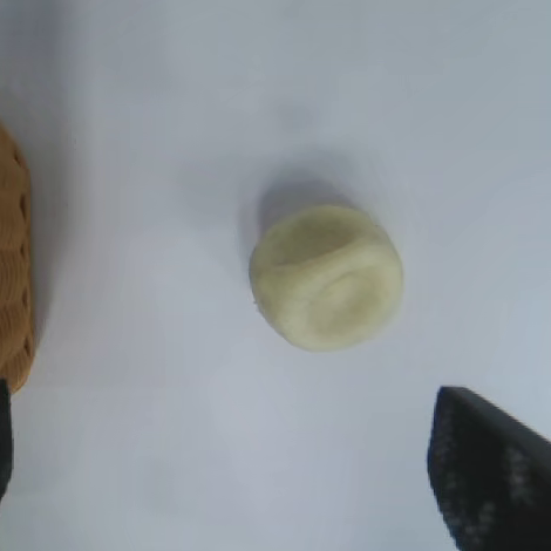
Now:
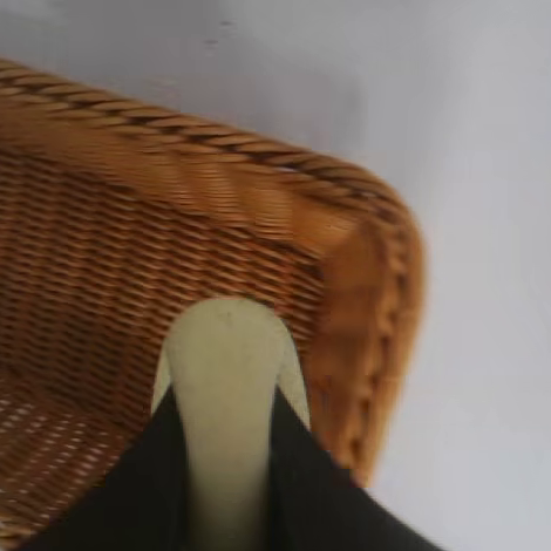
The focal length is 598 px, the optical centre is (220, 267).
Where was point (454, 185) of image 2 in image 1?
[98, 30]
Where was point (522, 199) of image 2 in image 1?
[158, 21]
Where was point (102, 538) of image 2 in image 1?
on the gripper
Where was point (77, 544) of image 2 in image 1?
on the gripper
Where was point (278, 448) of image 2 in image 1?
on the gripper
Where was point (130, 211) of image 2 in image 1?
out of view
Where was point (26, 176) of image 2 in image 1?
out of view
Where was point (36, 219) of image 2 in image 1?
out of view
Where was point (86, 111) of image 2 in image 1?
out of view
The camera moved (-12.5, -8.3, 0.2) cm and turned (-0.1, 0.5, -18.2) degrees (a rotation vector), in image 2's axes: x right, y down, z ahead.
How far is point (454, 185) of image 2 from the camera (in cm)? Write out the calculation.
In image 1: (98, 30)
Lens distortion: small
With the camera's turn undone = (98, 30) rotated by (0.1, -0.5, 18.2) degrees = (173, 1)
Disparity in x = 173 - 454 = -281 px
Pixels from centre = 173 - 220 = -47 px
Depth = (focal length * move right - pixels from centre * move ahead) / disparity = (598 * (-12.5) - (-47) * 0.2) / (-281) = (-7475 - (-9.4)) / (-281) = -7465.6 / (-281) = 26.6 cm
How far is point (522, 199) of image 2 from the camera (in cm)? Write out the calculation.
In image 1: (158, 21)
Lens distortion: small
With the camera's turn undone = (158, 21) rotated by (0.1, -0.5, 18.2) degrees = (233, 12)
Disparity in x = 233 - 522 = -289 px
Pixels from centre = 233 - 220 = 13 px
Depth = (focal length * move right - pixels from centre * move ahead) / disparity = (598 * (-12.5) - 13 * 0.2) / (-289) = (-7475 - 2.6) / (-289) = -7477.6 / (-289) = 25.9 cm
